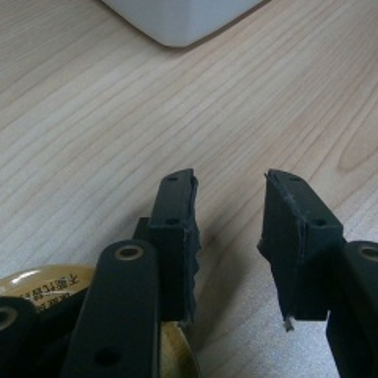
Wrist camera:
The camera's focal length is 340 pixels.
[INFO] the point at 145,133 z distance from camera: 0.137 meters
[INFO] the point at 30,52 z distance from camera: 0.152 meters
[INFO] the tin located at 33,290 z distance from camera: 0.083 meters
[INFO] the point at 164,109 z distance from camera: 0.143 meters
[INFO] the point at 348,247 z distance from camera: 0.070 meters
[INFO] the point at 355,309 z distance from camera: 0.061 meters
